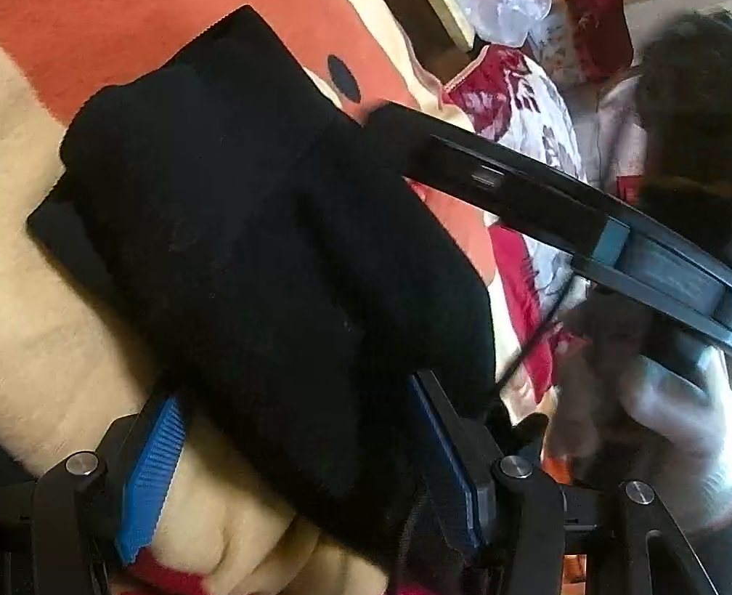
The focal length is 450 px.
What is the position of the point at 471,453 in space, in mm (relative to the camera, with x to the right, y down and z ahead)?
(23, 33, 88)

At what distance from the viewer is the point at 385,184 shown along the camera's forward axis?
0.149 m

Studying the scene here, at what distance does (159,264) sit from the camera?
9.7cm

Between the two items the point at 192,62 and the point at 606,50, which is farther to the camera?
the point at 606,50

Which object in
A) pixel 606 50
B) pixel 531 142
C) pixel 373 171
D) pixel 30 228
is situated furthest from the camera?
pixel 606 50

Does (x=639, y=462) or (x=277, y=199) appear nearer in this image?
(x=277, y=199)

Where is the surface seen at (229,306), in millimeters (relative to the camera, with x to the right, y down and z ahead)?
(-33, 2, 105)

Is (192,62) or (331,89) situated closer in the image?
(192,62)

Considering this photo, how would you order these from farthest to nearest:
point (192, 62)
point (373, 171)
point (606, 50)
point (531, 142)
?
point (606, 50) → point (531, 142) → point (373, 171) → point (192, 62)

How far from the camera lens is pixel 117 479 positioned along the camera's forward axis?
0.227 ft

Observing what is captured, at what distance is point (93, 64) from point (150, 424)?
0.355ft

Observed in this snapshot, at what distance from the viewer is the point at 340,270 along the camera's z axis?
0.135 meters

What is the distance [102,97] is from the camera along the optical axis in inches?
3.36

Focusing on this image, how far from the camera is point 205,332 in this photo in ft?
0.339

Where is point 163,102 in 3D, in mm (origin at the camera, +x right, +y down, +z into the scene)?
(-52, -51, 100)

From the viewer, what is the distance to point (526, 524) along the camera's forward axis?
0.220ft

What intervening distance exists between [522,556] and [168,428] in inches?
3.15

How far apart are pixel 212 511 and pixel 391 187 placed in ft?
0.391

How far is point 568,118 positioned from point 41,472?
0.912 m

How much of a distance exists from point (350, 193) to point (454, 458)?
8.8cm

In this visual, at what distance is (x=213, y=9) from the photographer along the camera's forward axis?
0.499ft

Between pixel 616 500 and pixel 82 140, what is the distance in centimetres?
14.3

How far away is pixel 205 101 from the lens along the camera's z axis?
113 mm
